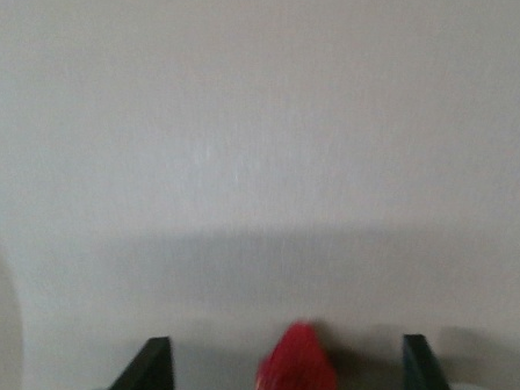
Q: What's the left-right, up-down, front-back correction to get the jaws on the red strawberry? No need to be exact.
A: Right by 0 cm; down by 1 cm; back by 0 cm
